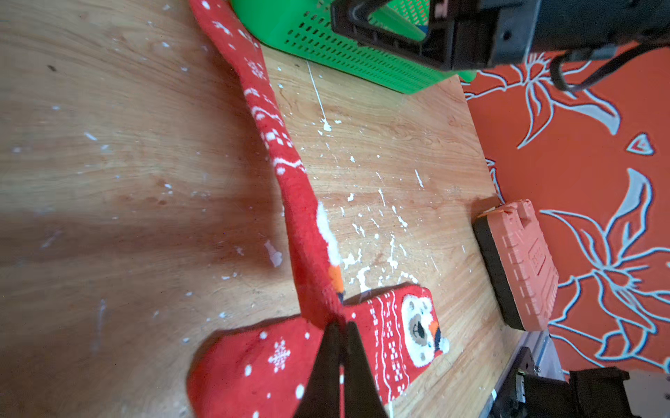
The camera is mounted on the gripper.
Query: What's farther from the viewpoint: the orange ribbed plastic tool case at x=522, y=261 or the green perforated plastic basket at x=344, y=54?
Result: The orange ribbed plastic tool case.
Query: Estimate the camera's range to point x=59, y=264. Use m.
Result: About 0.107 meters.
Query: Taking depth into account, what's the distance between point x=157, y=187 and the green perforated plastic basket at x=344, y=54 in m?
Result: About 0.216 meters.
